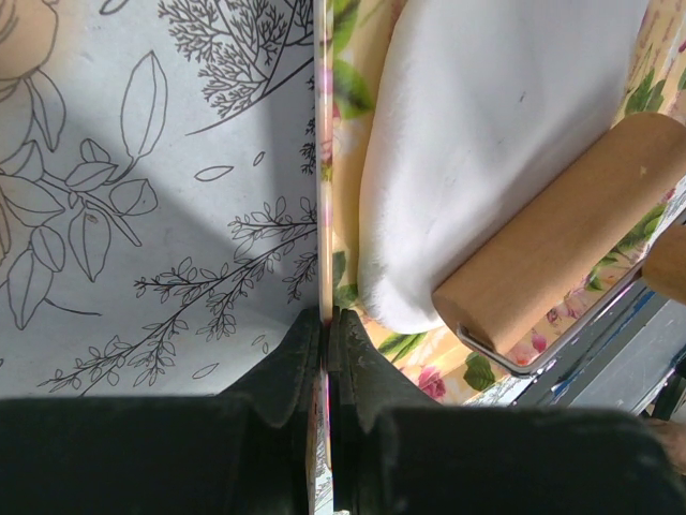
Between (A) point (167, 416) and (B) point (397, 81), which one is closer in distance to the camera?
(A) point (167, 416)

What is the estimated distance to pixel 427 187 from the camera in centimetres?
13.0

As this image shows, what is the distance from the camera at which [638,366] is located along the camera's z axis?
524 millimetres

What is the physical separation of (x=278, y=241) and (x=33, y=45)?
6.9 centimetres

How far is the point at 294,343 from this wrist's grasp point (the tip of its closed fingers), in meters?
0.043

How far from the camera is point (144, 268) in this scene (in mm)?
107

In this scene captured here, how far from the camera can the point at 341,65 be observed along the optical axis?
0.343ft

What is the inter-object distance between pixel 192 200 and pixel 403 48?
2.33 inches

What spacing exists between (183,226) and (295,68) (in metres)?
0.044

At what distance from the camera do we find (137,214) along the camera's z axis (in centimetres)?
9.9

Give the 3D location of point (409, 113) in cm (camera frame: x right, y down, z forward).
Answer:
(1.6, -3.5, 11.3)

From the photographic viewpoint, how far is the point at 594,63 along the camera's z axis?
0.150 m

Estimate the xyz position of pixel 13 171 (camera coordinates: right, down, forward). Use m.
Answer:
(-0.059, -0.016, 0.081)

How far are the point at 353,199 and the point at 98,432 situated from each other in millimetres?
102

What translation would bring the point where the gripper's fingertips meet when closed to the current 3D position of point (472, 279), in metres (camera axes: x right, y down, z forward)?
(0.049, -0.013, 0.009)

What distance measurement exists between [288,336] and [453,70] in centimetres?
7.7

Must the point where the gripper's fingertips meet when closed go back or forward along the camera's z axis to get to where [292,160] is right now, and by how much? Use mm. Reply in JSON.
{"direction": "back", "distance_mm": 34}

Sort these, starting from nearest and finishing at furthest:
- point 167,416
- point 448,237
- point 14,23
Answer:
1. point 167,416
2. point 14,23
3. point 448,237

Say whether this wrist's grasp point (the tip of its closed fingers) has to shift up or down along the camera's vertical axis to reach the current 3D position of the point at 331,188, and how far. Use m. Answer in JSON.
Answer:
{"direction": "up", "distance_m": 0.037}

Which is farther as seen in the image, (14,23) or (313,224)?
(313,224)

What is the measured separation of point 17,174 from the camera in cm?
8.2

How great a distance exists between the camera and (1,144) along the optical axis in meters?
0.078

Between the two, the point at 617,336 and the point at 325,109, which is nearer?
the point at 325,109

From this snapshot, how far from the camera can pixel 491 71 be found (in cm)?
12.3

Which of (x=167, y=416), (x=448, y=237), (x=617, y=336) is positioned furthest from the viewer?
(x=617, y=336)

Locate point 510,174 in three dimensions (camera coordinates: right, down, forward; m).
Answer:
(0.055, -0.027, 0.151)
